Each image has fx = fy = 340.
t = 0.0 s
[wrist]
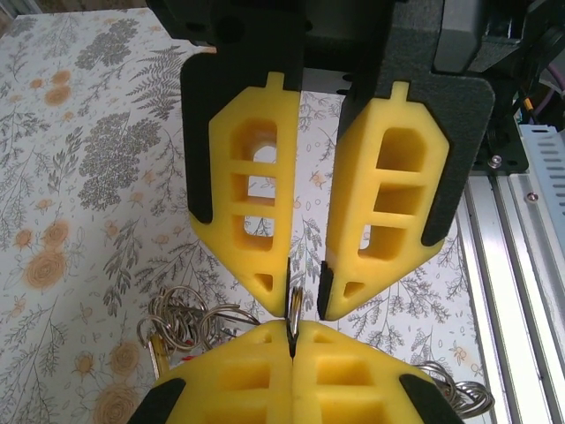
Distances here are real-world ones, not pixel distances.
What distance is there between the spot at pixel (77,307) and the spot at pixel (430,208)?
Approximately 37.0 cm.

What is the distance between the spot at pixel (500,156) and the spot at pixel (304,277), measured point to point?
Approximately 24.9 cm.

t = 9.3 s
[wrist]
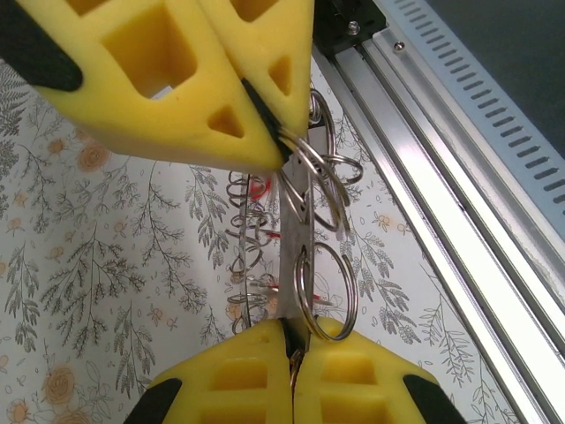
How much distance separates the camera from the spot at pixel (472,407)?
Approximately 22.0 cm.

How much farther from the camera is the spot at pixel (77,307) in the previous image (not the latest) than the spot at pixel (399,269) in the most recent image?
8.2 cm.

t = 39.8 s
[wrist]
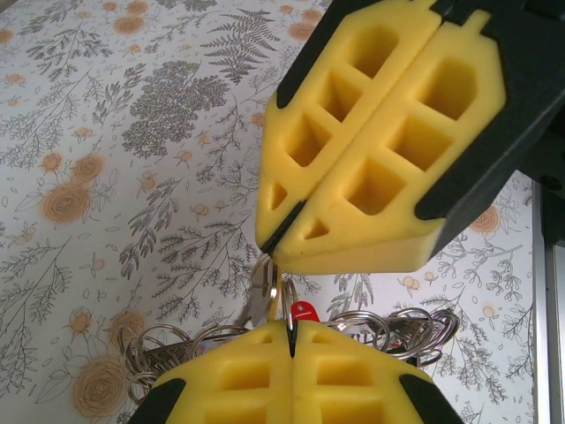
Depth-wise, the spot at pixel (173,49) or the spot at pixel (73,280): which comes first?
The spot at pixel (73,280).

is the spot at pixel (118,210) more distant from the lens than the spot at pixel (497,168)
Yes.

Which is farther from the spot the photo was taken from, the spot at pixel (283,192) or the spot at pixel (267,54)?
The spot at pixel (267,54).

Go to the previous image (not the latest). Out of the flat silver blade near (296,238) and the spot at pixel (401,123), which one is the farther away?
The spot at pixel (401,123).

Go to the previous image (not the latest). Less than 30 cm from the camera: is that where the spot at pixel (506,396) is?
Yes.

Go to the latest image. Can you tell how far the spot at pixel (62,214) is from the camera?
Approximately 32.0 cm.

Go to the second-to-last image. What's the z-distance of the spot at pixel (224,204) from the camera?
Approximately 31.1 cm.

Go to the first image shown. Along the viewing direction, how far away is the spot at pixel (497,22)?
Approximately 8.9 cm.

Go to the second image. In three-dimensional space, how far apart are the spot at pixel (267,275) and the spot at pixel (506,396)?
Approximately 18.2 cm.

